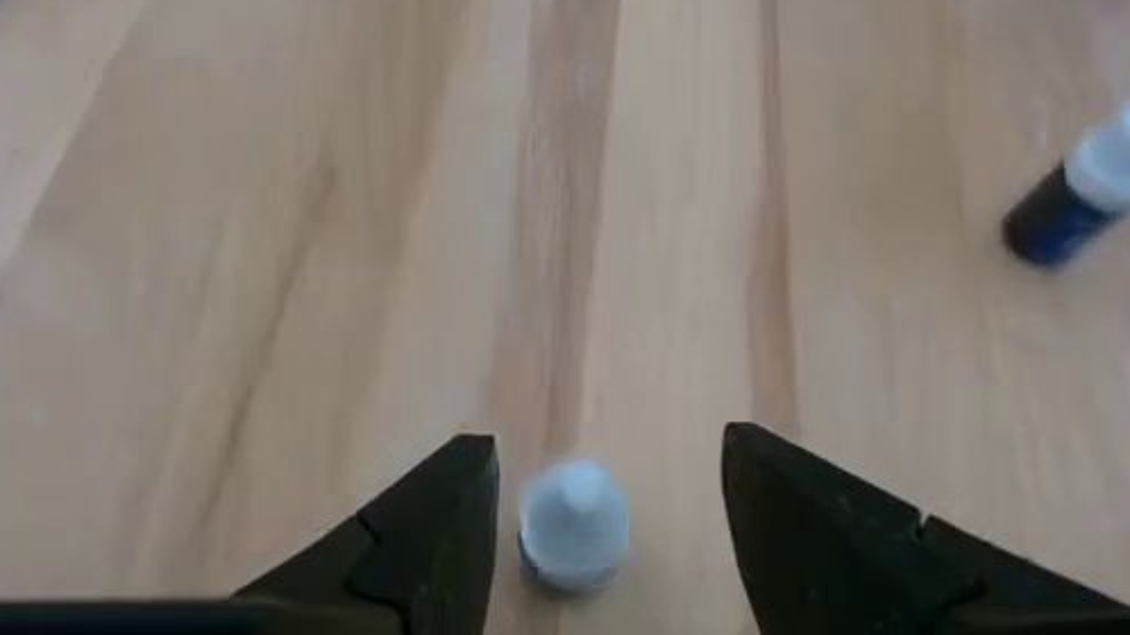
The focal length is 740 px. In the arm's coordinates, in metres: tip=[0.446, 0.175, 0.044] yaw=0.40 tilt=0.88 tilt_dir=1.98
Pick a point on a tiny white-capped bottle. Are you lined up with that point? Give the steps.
Tiny white-capped bottle: pixel (572, 525)
Where the gripper would land, going straight down: (609, 462)
Error right in the picture: about -0.006 m
Error up in the picture: about -0.009 m
Picture right, in the arm's axes = (cos(yaw), sin(yaw)) = (cos(0.40), sin(0.40)) = (0.921, 0.389)
Picture up, in the arm's axes = (-sin(yaw), cos(yaw)) = (-0.389, 0.921)
Move = error right * picture right + error up * picture up = -0.006 * (0.921, 0.389) + (-0.009) * (-0.389, 0.921) = (-0.002, -0.011) m
Target = tip + move = (0.446, 0.175) + (-0.002, -0.011) = (0.444, 0.164) m
Length of the move = sqrt((-0.002)^2 + (-0.011)^2) = 0.011 m
Lined up (within 0.02 m)? 0.011 < 0.02, so yes
